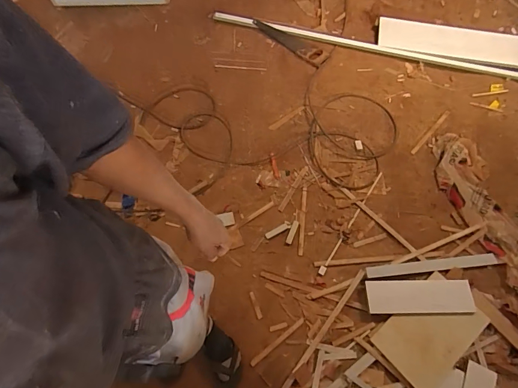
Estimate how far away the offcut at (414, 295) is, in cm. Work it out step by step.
Edge pixels: (367, 297), (472, 296)
Actual size ≈ 36.4 cm
Size in pixels = sqrt((472 - 367)^2 + (297 - 296)^2) = 105 px
Focal length ≈ 350 px
Distance from the camera = focal length * actual size / size in pixels = 350 * 36.4 / 105 = 121.3 cm
